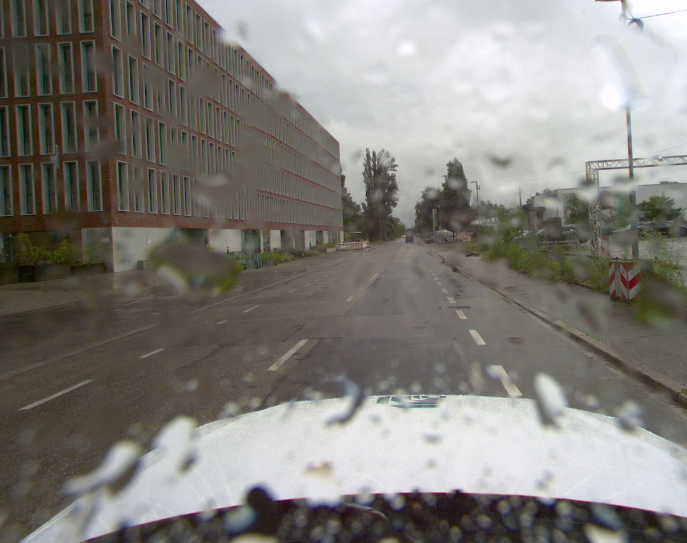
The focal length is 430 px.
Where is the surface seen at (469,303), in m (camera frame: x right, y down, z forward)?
(2.98, 0.74, 9.76)

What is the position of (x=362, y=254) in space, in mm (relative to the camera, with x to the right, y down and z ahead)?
(3316, -2647, 64597)

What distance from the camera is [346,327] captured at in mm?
7887

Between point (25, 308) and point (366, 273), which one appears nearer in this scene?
point (25, 308)

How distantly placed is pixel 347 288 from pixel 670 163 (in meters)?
11.1

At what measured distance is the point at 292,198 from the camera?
57.9m

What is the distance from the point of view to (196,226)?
1382 inches

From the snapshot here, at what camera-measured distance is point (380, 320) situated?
27.2 ft

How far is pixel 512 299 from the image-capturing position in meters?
10.2

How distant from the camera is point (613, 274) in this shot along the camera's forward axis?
329 inches

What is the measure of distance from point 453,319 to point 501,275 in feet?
29.3

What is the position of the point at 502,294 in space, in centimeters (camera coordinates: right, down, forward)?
(437, 62, 1124)

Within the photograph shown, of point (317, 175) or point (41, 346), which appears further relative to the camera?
point (317, 175)

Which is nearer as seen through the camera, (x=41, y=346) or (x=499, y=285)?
(x=41, y=346)

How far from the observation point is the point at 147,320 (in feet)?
36.3

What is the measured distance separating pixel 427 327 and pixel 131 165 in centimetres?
2623

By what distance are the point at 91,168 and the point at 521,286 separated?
2532 centimetres

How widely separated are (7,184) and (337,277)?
2210 centimetres

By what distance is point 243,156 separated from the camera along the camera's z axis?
143 feet

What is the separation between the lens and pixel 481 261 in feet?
82.3

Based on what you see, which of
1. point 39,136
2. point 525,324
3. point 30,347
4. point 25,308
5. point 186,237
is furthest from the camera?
point 186,237

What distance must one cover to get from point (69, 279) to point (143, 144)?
1007cm

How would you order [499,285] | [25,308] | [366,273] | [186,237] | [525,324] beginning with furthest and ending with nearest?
[186,237] > [366,273] > [25,308] > [499,285] > [525,324]
